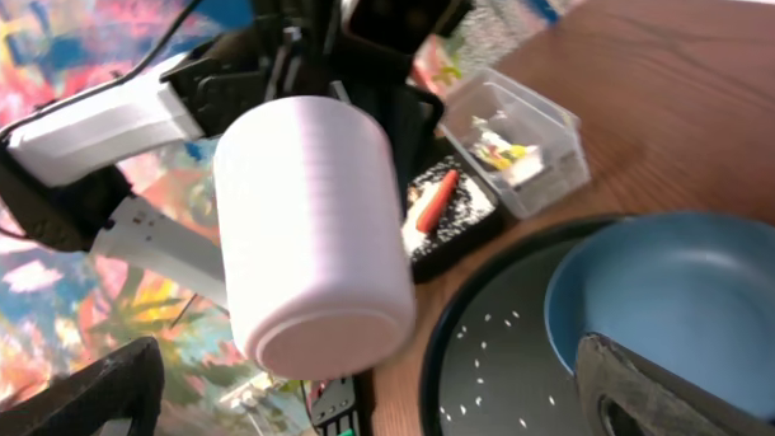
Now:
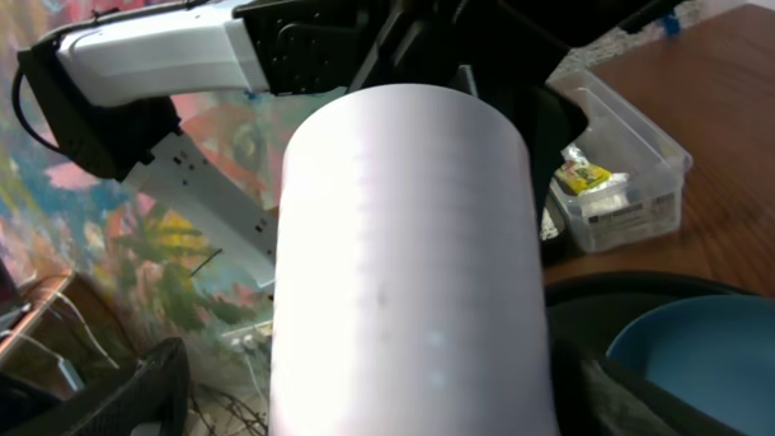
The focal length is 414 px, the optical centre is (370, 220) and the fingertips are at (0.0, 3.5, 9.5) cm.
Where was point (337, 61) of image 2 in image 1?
[251, 99]
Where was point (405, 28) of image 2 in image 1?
[288, 63]
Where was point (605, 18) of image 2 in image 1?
[419, 30]
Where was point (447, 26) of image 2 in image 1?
[320, 56]
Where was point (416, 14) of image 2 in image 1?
[294, 52]
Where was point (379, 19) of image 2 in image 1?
[273, 60]
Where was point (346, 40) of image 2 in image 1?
[255, 81]
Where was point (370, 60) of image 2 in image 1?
[269, 91]
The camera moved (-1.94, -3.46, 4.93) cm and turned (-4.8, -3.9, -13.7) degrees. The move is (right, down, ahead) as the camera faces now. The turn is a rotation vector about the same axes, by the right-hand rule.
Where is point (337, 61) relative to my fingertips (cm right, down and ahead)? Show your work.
In image 1: (251, 99)
Lens distortion: small
With the camera's turn undone = (251, 99) rotated by (4.8, 3.9, 13.7) degrees = (314, 41)
Disparity in x = 314 − 337 = -23 px
Pixels from centre = 314 − 370 = -56 px
Depth = (focal length × move right − pixels from centre × move ahead) / disparity = (414 × (-1.94) − (-56) × 4.93) / (-23) = (-803.16 − (-276.08)) / (-23) = -527.08 / (-23) = 22.9 cm
Right of the camera = (x − centre x) × depth / focal length = (337 − 370) × 22.9 / 414 = -1.8 cm
Down from the camera = (y − centre y) × depth / focal length = (61 − 220) × 22.9 / 414 = -8.8 cm
Offset = (right, down, depth) − fingertips = (-1.8, -8.8, 22.9) − (0.0, 3.5, 9.5) = (-1.8, -12.3, 13.4) cm
Between the fingers? no
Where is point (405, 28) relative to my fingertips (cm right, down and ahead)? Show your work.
In image 1: (288, 63)
Lens distortion: small
With the camera's turn undone = (288, 63) rotated by (4.8, 3.9, 13.7) degrees = (359, 11)
Disparity in x = 359 − 405 = -46 px
Pixels from centre = 359 − 370 = -11 px
Depth = (focal length × move right − pixels from centre × move ahead) / disparity = (414 × (-1.94) − (-11) × 4.93) / (-46) = (-803.16 − (-54.23)) / (-46) = -748.93 / (-46) = 16.3 cm
Right of the camera = (x − centre x) × depth / focal length = (405 − 370) × 16.3 / 414 = 1.4 cm
Down from the camera = (y − centre y) × depth / focal length = (28 − 220) × 16.3 / 414 = -7.6 cm
Offset = (right, down, depth) − fingertips = (1.4, -7.6, 16.3) − (0.0, 3.5, 9.5) = (1.4, -11.1, 6.8) cm
Between the fingers? no
